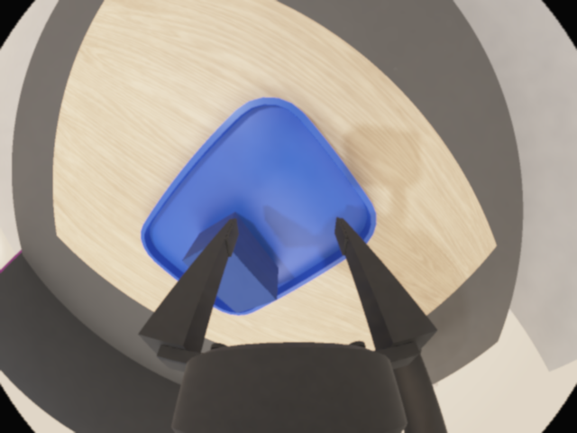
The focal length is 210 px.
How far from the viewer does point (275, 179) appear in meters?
0.17

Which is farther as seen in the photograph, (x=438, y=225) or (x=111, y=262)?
(x=111, y=262)

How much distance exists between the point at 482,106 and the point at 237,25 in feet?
0.84

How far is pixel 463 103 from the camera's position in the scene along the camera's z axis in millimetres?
134

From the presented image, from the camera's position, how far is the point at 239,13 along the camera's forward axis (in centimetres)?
10.7

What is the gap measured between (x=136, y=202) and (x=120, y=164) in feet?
0.15

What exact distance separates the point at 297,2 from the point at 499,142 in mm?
268

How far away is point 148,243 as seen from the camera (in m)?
0.19

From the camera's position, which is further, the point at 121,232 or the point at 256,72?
the point at 121,232

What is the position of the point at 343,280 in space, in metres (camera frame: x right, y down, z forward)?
(0.064, 0.075, 0.230)

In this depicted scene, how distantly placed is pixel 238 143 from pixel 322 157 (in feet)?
0.23

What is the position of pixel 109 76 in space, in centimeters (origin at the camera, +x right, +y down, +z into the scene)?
(-18.2, -14.2, 11.8)

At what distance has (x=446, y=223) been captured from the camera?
0.20 metres

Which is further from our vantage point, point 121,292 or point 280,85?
point 121,292

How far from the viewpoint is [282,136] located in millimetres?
156

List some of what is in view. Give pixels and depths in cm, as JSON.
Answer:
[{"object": "block", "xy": [242, 270], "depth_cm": 15.9}, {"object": "tray", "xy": [264, 196], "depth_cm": 17.9}]

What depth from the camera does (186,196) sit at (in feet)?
0.58

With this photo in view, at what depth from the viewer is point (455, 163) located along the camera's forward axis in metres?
0.16
